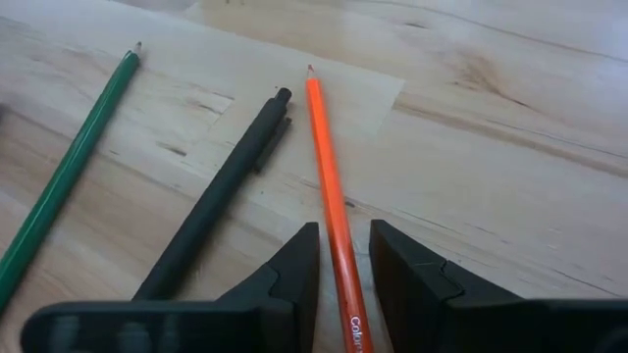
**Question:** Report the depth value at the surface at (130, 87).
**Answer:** 16.5 centimetres

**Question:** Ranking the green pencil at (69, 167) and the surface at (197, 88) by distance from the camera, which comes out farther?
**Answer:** the surface at (197, 88)

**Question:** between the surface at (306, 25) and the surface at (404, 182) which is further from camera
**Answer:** the surface at (306, 25)

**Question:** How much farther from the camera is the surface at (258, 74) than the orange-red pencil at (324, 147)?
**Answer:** 3.3 centimetres

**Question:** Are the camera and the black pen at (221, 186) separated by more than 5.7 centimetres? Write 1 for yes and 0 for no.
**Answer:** 1

